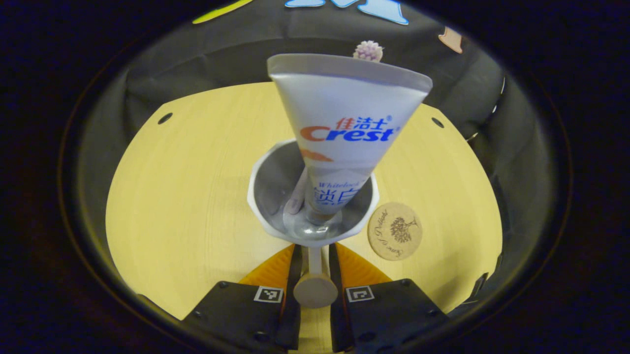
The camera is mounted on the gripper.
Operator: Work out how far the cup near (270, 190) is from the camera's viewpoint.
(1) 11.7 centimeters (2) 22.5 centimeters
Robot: 1
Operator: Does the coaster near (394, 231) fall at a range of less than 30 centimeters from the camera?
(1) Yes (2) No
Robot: 1
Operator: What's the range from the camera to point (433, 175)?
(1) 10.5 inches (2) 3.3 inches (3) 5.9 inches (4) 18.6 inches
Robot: 1
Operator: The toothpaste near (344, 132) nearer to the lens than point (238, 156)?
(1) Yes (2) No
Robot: 1
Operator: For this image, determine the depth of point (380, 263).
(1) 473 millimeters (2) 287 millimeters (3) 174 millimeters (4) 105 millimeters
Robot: 3
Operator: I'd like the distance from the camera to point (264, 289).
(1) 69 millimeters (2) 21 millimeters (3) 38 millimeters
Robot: 1
